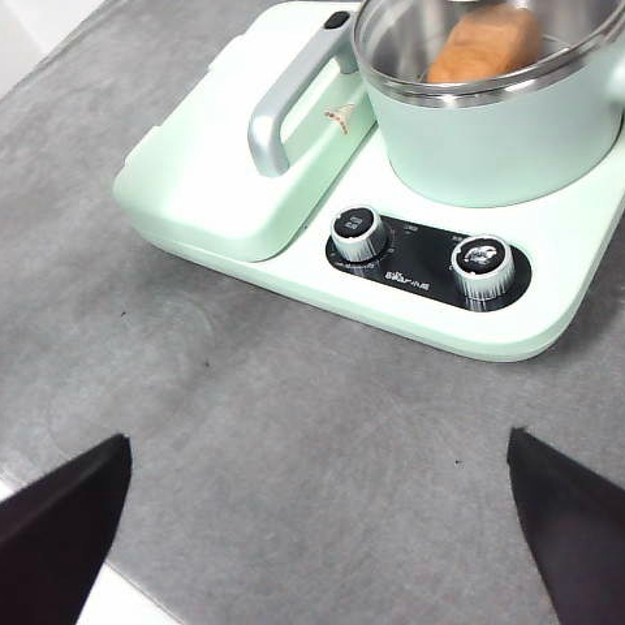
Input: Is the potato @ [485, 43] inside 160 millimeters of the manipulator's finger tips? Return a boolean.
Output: False
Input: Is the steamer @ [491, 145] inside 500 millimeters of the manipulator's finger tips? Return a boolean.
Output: True
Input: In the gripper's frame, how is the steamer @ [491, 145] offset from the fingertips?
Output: 97 millimeters to the right, 39 millimeters up, 239 millimeters forward
